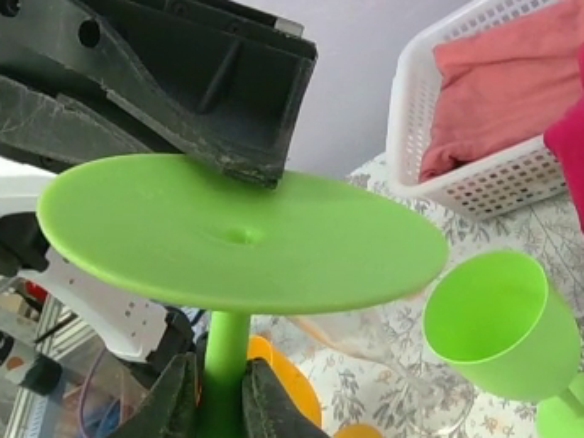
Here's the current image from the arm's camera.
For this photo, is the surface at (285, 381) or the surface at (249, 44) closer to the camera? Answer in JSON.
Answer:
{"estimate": "surface at (249, 44)"}
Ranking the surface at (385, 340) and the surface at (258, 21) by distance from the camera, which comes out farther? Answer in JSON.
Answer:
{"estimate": "surface at (385, 340)"}
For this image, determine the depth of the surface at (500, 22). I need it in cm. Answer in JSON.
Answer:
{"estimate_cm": 76.9}
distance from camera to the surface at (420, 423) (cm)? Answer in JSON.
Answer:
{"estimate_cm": 60.1}
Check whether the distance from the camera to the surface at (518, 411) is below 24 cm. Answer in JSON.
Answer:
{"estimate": false}
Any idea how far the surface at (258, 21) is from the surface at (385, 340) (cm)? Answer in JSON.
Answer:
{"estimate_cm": 50.7}
